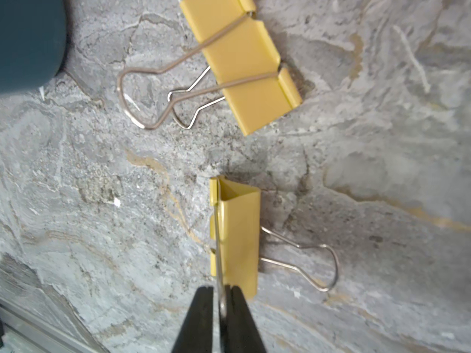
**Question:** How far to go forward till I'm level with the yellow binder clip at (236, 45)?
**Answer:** 38mm

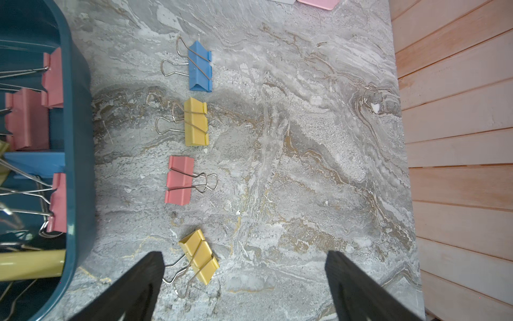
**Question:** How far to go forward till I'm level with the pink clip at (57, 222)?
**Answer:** 60mm

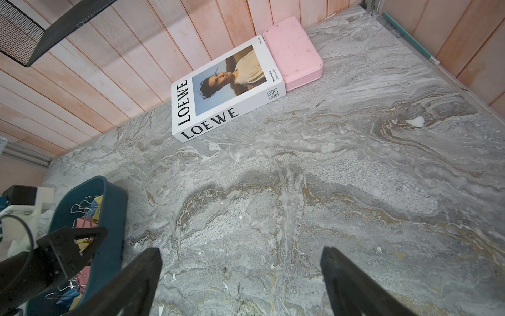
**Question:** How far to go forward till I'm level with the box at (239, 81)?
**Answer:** 369mm

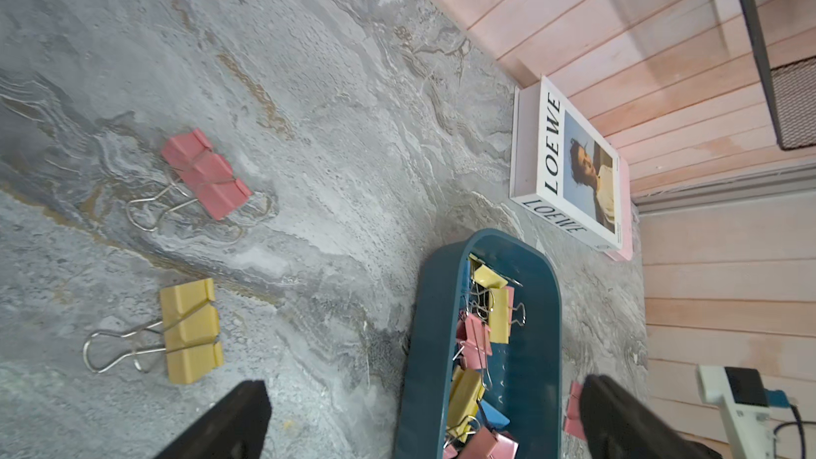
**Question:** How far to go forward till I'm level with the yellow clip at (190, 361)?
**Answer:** 63mm

